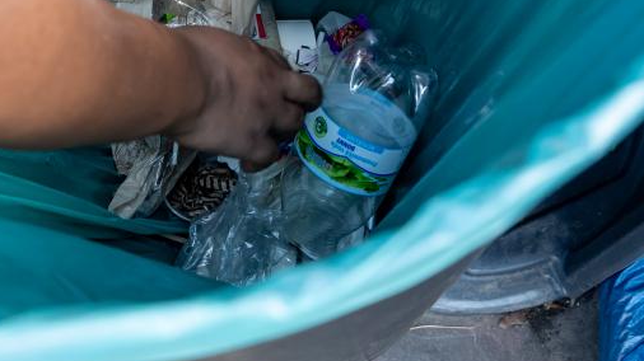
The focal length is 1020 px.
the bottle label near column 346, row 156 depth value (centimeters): 83.3
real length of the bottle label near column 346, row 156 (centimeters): 8.8
